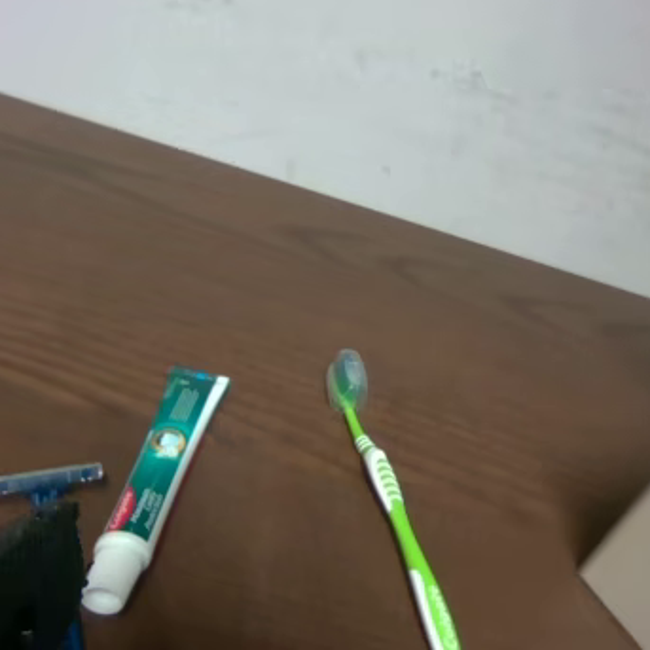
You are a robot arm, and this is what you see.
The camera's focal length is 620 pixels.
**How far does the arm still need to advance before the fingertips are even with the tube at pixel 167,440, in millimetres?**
Still 158 millimetres.

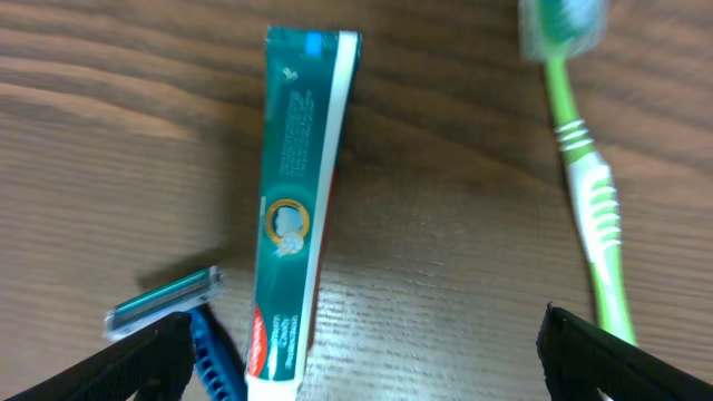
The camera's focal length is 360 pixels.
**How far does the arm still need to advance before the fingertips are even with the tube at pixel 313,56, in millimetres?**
Still 60 millimetres.

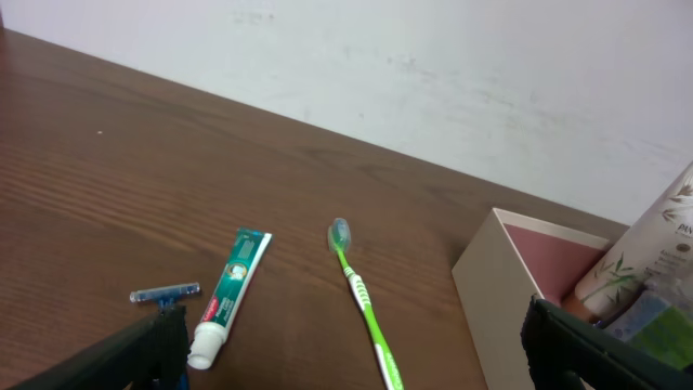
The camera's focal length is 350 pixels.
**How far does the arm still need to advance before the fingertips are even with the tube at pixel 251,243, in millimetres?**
Still 205 millimetres.

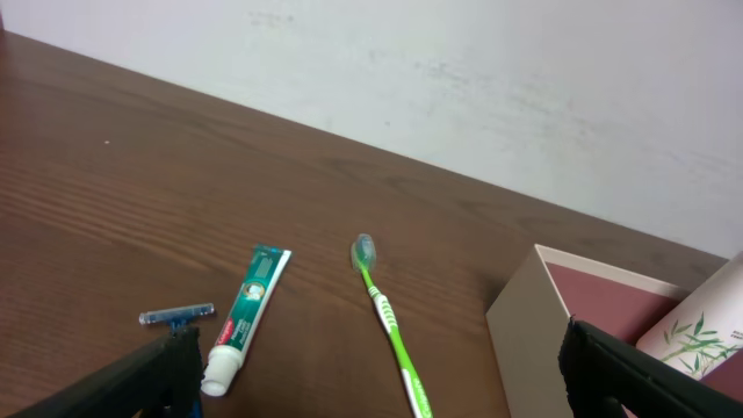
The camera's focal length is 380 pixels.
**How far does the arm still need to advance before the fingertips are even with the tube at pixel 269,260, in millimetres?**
Still 201 millimetres.

